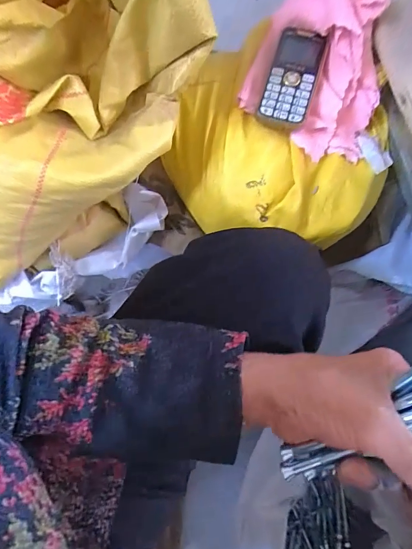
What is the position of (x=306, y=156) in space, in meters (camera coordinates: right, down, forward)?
(0.121, -0.142, 0.421)

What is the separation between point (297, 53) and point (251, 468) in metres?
0.594

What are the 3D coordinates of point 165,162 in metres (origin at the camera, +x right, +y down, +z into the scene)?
(-0.051, -0.140, 0.436)

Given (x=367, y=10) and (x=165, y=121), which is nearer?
(x=165, y=121)

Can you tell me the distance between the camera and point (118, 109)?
1.231ft

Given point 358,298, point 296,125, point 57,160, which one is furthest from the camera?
point 358,298

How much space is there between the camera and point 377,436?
7.90 inches

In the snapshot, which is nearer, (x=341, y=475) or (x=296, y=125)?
(x=341, y=475)

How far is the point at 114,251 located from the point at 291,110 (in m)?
0.302

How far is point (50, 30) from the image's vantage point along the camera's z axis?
1.054 ft

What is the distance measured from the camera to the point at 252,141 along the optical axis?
1.364 ft

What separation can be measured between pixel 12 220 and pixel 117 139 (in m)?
0.138

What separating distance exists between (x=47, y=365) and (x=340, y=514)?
61.6cm

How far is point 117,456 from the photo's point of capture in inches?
10.64

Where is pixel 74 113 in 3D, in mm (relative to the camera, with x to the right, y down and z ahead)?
(-136, -166, 355)

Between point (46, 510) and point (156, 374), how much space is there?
0.323 ft

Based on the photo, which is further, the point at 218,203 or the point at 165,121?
the point at 218,203

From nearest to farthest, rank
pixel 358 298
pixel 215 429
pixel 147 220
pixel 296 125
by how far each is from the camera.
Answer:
pixel 215 429 → pixel 296 125 → pixel 147 220 → pixel 358 298

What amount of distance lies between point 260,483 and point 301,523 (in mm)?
176

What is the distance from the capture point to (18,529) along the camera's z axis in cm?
19.0

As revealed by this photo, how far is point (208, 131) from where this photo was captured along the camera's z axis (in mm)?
438

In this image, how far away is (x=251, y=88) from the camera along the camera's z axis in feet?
1.397

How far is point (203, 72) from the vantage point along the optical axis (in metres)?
0.435
